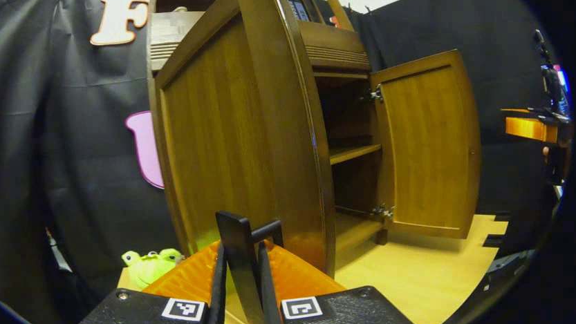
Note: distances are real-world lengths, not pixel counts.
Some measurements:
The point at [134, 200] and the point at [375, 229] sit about 30.7 in from each other.
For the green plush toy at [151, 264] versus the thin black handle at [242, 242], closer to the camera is the thin black handle.
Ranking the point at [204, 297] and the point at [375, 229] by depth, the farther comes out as the point at [375, 229].
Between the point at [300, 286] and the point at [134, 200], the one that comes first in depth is the point at [300, 286].
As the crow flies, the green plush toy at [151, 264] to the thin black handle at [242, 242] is 16.5 in.
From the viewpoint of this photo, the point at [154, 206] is 24.7 in away.
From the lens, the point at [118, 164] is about 21.5 in away.
